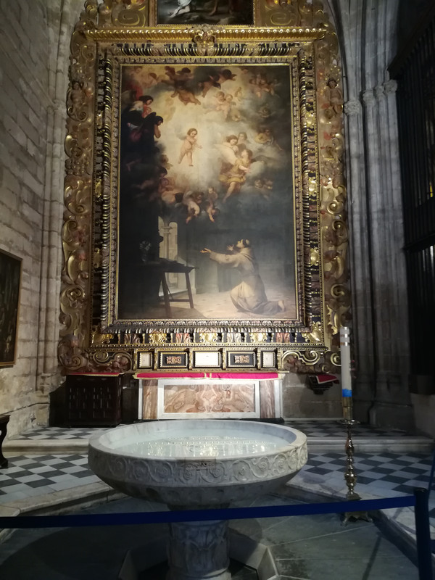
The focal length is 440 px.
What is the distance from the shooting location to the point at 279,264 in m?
8.19

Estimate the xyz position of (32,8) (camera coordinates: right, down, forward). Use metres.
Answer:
(-3.27, -5.00, 7.77)

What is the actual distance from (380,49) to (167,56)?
4.09 m

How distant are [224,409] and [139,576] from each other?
14.9ft

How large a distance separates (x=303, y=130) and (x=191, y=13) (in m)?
3.39

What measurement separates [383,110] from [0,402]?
8.06m

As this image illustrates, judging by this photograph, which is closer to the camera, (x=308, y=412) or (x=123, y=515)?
(x=123, y=515)

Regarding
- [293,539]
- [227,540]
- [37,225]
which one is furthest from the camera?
[37,225]

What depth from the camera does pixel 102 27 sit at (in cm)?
877

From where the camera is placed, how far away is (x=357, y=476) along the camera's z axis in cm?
450

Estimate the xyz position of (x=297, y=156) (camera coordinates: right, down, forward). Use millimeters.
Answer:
(1560, -2590, 8531)

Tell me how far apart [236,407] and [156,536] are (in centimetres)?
403

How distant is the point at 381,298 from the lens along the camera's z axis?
25.1 feet

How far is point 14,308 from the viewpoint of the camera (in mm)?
6691

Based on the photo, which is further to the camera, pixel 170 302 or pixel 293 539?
pixel 170 302

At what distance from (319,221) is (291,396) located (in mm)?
3312

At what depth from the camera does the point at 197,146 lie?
8523 mm

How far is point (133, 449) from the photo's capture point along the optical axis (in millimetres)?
2975

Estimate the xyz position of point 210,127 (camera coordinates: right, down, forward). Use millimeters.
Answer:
(-136, -3203, 8625)

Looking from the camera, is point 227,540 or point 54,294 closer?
point 227,540

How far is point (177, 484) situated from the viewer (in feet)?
7.36

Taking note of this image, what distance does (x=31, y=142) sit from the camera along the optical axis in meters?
7.60

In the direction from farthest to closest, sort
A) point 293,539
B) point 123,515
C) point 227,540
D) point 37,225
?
point 37,225 → point 293,539 → point 227,540 → point 123,515
